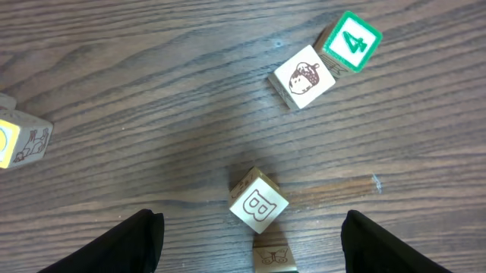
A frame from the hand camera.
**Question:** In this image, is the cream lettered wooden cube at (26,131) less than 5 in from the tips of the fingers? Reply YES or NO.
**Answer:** NO

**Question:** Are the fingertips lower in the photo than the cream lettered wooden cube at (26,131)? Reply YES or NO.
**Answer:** YES

